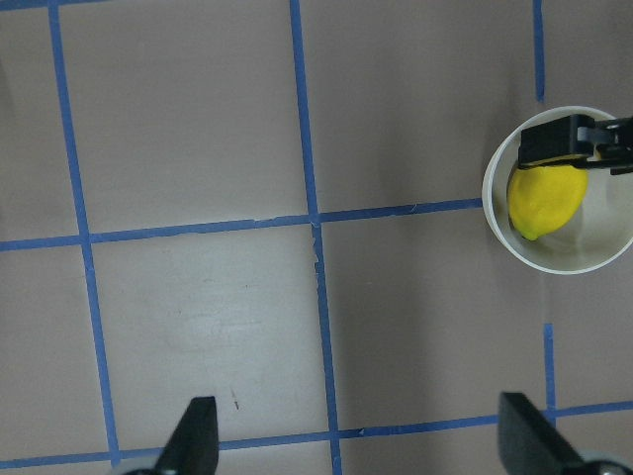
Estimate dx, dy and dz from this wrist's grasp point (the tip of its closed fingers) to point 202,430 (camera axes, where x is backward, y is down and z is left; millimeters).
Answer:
(32, -4, 45)

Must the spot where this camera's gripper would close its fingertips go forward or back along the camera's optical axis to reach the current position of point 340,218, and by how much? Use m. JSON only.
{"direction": "forward", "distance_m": 0.319}

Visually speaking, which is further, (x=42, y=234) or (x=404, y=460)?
(x=404, y=460)

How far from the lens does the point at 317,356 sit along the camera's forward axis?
495 millimetres

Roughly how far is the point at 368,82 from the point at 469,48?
10.8 centimetres

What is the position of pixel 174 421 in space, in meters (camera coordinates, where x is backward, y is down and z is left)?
(-0.500, 0.198, 0.158)

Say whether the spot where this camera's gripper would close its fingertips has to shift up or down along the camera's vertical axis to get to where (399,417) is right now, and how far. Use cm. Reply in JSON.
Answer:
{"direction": "down", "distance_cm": 13.8}

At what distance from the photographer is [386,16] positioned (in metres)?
0.459

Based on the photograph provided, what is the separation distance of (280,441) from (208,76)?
1.296 feet

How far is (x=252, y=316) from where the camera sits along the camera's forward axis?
48.9cm

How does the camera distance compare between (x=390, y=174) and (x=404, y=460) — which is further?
(x=404, y=460)

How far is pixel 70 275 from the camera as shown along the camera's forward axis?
48.0 cm

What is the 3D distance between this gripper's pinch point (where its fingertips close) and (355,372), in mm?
350

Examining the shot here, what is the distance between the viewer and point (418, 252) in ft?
1.594

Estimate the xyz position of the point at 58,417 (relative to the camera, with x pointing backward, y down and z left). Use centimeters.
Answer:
(-49.7, 19.3, 28.3)

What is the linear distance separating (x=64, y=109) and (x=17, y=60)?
6.6cm

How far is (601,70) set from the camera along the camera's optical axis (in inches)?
18.47

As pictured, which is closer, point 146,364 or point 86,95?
point 86,95

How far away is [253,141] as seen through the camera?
0.469 meters

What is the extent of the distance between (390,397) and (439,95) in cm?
32.5

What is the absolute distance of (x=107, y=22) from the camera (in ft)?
1.489

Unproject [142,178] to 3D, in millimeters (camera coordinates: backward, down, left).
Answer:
(-471, -62, 181)

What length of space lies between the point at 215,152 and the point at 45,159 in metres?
0.173

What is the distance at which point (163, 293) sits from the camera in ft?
1.589

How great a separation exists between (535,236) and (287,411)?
0.316 meters
